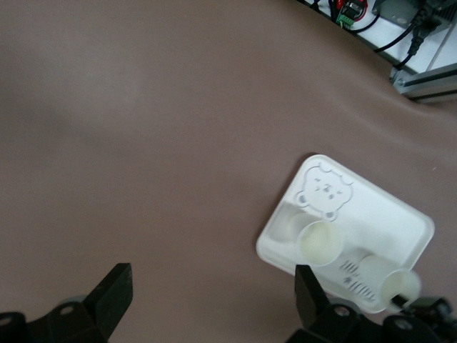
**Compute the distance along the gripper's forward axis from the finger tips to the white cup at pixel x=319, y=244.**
approx. 12.3in

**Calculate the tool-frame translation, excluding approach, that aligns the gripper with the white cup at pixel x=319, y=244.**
6.5in right, then 3.5in down

